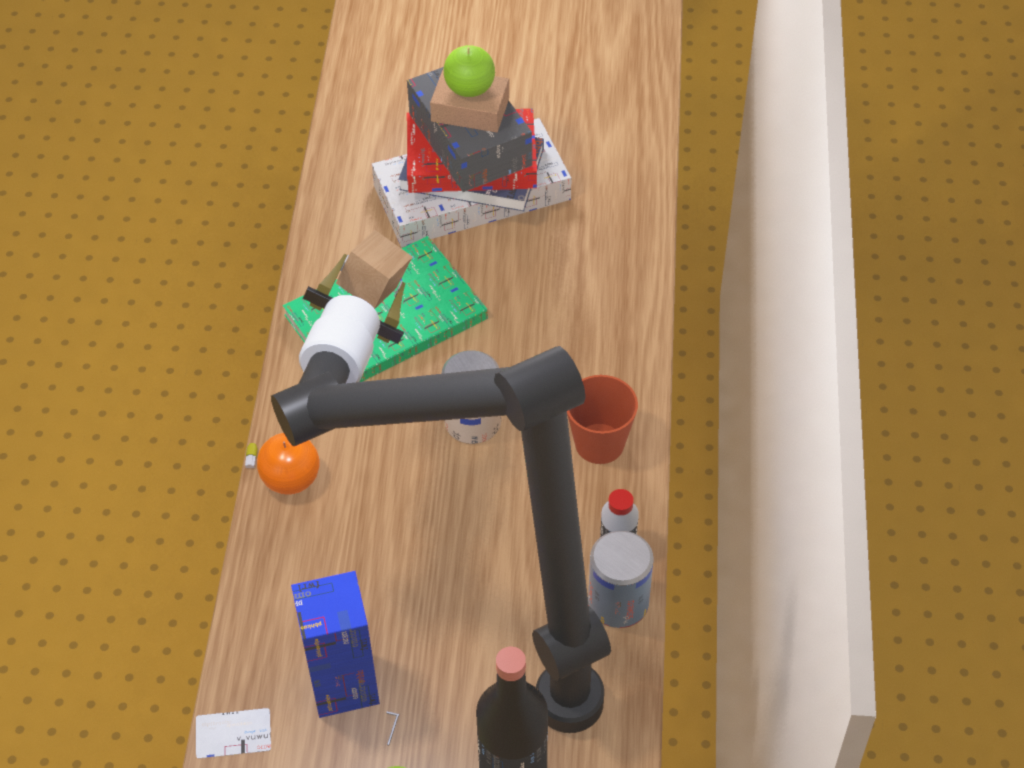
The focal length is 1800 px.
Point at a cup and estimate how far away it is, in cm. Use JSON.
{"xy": [603, 418], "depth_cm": 233.6}
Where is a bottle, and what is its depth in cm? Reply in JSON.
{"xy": [512, 718], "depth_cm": 185.8}
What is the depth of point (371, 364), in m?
2.384
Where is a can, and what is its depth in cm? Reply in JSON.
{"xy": [620, 578], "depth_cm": 208.1}
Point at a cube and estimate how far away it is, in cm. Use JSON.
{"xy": [374, 269], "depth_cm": 208.4}
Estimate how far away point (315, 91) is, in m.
3.931
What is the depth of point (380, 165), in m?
2.566
